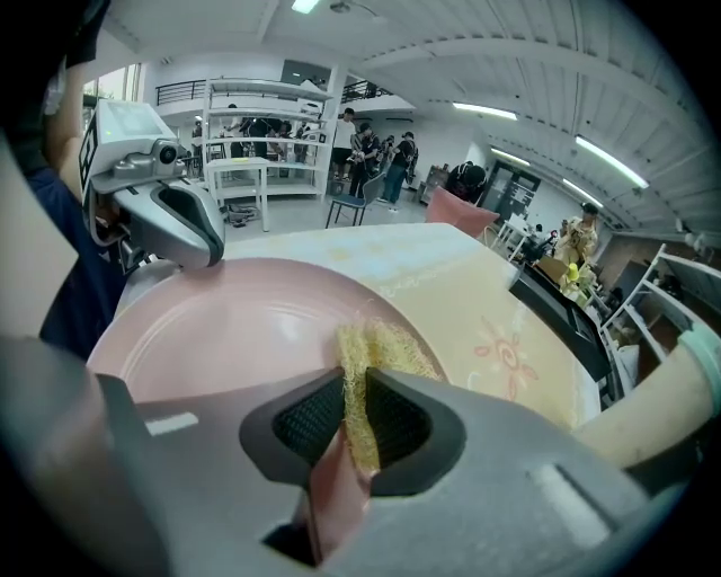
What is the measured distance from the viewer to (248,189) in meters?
2.270

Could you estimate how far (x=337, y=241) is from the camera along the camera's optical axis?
0.275 m

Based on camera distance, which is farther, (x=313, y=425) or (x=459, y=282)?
(x=459, y=282)

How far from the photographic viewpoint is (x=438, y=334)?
171 mm

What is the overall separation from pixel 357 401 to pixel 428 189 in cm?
583.0

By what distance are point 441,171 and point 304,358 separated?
18.961 ft

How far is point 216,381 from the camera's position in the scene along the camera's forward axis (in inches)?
3.57

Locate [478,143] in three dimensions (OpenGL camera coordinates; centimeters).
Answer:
(336.2, 387.9, -331.9)

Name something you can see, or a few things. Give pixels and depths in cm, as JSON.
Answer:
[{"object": "plate", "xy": [227, 326], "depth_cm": 12.0}, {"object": "sponge", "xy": [381, 345], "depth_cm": 11.9}]

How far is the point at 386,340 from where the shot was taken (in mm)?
121

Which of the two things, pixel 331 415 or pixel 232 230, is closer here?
pixel 331 415

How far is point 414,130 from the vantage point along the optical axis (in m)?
3.920

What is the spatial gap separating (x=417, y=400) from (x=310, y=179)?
4.022 m

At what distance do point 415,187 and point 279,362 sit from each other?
6007 millimetres

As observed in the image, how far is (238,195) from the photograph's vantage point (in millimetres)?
2076

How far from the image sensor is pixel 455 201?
1271 mm

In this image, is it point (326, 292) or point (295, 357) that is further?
point (326, 292)

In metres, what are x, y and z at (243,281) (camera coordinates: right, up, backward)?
(-0.106, 0.002, -0.143)
